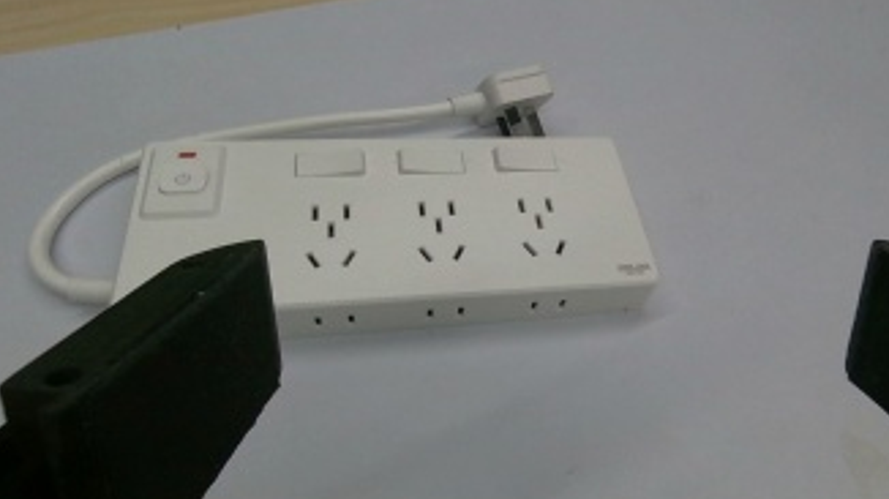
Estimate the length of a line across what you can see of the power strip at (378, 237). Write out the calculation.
Real span ≈ 20.9 cm
Edges: (126, 237), (644, 237)
Span in the image = 644 - 126 = 518 px
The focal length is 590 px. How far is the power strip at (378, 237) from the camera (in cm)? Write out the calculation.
Depth = focal length · real span / span in the image = 590 · 20.9 / 518 = 23.8 cm
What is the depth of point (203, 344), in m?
0.072
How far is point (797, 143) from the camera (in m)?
0.356
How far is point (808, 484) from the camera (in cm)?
24.0
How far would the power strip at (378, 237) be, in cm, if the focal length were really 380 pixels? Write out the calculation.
Depth = focal length · real span / span in the image = 380 · 20.9 / 518 = 15.3 cm
